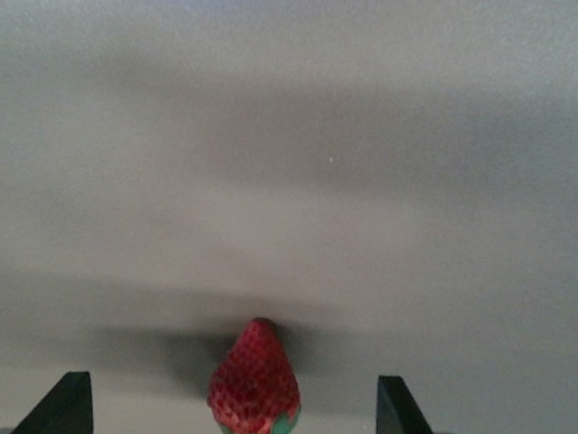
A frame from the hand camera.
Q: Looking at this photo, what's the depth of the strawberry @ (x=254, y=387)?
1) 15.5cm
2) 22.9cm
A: 1
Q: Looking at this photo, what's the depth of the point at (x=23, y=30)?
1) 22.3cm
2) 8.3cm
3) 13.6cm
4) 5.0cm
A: 3
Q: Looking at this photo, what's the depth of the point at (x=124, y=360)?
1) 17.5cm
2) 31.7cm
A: 1
